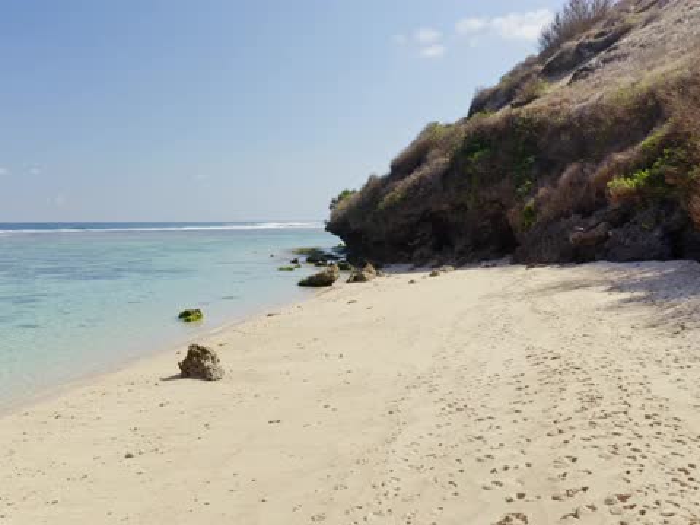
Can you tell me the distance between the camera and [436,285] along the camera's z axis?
19970mm

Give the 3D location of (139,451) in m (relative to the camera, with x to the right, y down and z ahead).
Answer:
(-2.63, 2.36, 7.61)

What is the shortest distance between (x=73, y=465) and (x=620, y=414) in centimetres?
613

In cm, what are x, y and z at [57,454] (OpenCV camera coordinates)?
(-374, 245, 773)

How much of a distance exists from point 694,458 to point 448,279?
16018mm

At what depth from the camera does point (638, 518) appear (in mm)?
4449

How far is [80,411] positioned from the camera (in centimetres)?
955

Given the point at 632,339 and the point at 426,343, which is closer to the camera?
the point at 632,339

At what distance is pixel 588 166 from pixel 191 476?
68.2ft

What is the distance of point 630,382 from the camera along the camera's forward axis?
7.22 metres

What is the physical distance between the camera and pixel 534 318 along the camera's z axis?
475 inches

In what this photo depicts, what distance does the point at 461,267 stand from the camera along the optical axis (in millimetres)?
26656

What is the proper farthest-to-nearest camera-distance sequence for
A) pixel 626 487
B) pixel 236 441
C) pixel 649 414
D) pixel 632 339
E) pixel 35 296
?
1. pixel 35 296
2. pixel 632 339
3. pixel 236 441
4. pixel 649 414
5. pixel 626 487

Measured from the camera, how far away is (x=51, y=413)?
31.5 ft

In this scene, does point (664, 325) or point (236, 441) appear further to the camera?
point (664, 325)

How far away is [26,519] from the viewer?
19.2ft

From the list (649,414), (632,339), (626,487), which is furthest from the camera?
(632,339)

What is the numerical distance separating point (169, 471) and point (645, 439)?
4859mm

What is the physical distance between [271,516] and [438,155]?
30.5 m

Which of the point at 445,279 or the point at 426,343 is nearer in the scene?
the point at 426,343

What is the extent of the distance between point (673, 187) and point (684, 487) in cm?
1534

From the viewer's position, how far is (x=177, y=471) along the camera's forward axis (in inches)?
270

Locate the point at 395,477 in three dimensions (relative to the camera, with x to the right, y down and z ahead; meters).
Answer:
(0.43, 2.05, 5.94)
